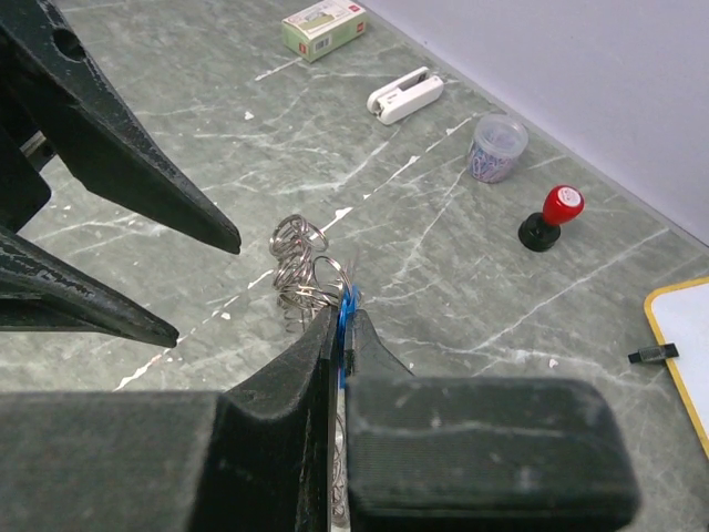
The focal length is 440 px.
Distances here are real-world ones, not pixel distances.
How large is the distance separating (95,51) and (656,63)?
0.67 meters

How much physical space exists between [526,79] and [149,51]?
1.639 ft

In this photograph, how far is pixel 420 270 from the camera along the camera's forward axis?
1.488ft

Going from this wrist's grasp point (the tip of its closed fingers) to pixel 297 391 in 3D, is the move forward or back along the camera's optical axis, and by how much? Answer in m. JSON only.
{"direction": "back", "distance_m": 0.073}

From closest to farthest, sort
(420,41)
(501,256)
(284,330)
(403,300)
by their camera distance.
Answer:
(284,330), (403,300), (501,256), (420,41)

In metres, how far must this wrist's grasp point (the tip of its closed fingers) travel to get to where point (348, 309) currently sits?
0.01

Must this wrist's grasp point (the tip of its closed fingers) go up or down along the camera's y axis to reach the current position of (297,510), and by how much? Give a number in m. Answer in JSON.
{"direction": "down", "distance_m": 0.019}

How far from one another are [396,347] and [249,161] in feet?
0.88

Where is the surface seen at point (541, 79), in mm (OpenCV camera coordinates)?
(232, -239, 563)

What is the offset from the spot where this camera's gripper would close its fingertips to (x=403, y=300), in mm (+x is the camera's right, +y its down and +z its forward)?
(44, 21, 286)

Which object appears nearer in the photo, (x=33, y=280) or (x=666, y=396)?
(x=33, y=280)

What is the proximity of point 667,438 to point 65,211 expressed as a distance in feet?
2.05

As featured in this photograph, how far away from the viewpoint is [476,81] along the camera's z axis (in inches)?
24.56

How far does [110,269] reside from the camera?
414mm

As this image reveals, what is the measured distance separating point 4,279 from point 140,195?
0.06 meters

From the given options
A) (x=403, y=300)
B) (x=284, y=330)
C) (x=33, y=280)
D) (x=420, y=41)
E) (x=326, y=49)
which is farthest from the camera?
(x=420, y=41)

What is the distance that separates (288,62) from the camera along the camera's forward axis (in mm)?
584

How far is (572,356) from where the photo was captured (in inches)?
16.86

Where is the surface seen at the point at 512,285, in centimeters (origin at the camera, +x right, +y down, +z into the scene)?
(15.8, 2.4, 45.9)

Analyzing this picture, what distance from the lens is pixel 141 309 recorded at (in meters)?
0.14

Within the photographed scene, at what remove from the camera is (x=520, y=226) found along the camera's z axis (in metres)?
0.49

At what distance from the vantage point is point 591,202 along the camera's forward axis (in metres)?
0.53

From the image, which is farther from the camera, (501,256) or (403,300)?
(501,256)

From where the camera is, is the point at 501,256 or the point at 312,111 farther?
the point at 312,111

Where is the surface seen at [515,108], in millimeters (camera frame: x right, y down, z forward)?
(214, -217, 606)

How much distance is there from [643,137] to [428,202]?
0.903 ft

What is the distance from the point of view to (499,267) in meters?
0.47
